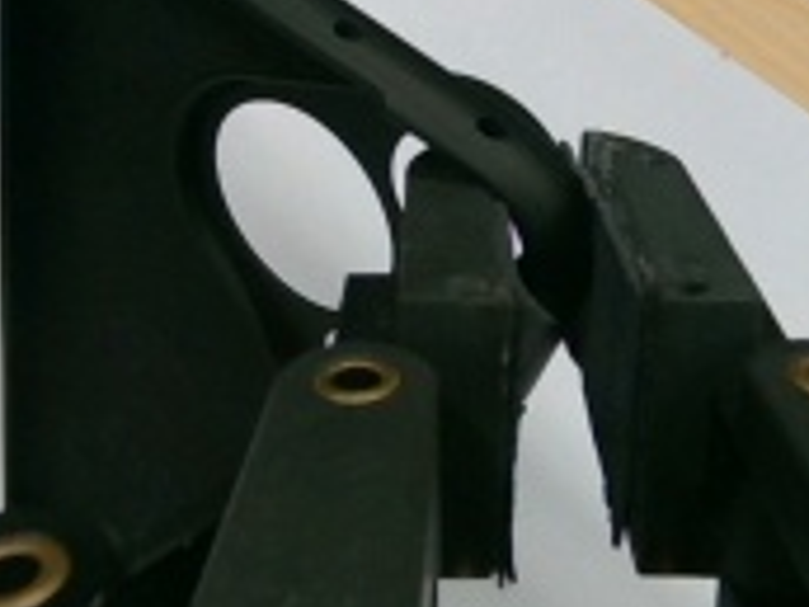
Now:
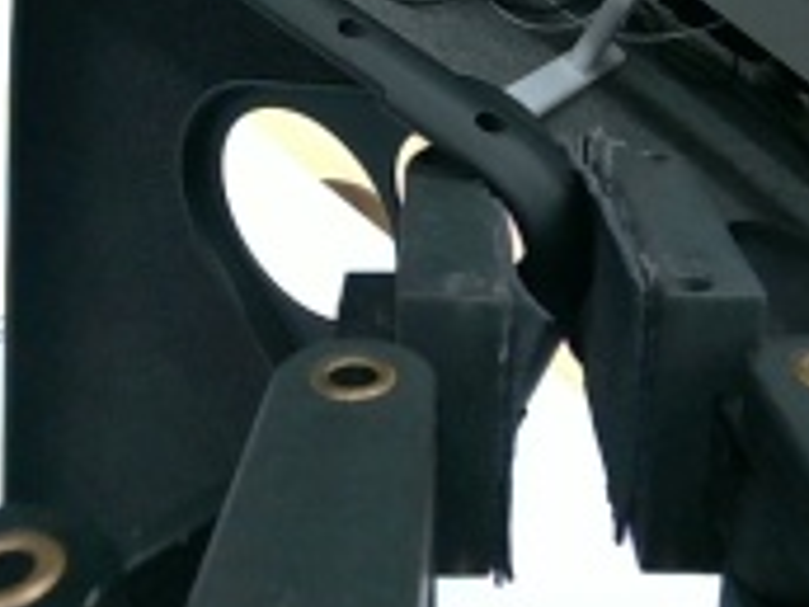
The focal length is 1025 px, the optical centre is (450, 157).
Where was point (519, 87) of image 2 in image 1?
out of view
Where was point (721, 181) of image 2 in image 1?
out of view
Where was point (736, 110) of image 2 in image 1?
out of view
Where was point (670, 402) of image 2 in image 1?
on the gripper
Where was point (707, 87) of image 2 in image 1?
out of view
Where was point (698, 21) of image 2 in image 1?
out of view
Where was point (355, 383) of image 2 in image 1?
on the gripper
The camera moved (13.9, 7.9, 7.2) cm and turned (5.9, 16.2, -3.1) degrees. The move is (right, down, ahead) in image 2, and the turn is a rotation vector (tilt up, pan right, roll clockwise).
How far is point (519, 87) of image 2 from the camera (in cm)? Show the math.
In image 1: out of view, so can't triangulate
Depth: about 160.5 cm
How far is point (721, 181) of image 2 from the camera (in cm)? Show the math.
In image 1: out of view, so can't triangulate
Depth: about 168.8 cm
